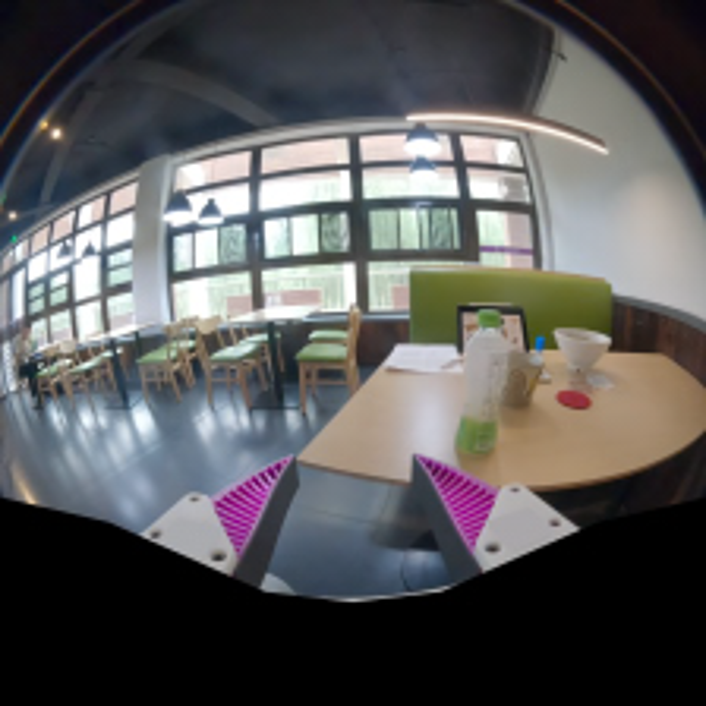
| the white bowl-shaped cup at [581, 351] distance to camera | 0.520 m |
| d(the light wooden table at [411, 427], the small green cup at [480, 436]) | 0.122 m |
| nearer to lens (the light wooden table at [411, 427] / the small green cup at [480, 436]) | The small green cup |
| the spot at pixel [162, 187] distance to camera | 2.222 m |
| the spot at pixel [367, 534] depth from viewpoint | 1.003 m |
| nearer the camera, the sign at [515, 326] or the spot at pixel [178, 178] | The sign at [515, 326] |
